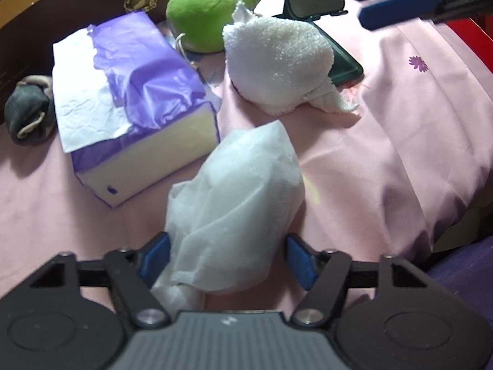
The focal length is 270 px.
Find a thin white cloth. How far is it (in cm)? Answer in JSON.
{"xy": [234, 210], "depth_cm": 13.1}
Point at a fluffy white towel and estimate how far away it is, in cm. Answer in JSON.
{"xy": [281, 65], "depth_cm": 17.9}
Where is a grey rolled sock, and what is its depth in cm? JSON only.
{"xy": [27, 109], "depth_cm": 19.5}
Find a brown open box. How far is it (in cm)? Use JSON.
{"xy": [53, 15], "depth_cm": 19.5}
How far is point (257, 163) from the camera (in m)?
0.139
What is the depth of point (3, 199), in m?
0.203
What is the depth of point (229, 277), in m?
0.129
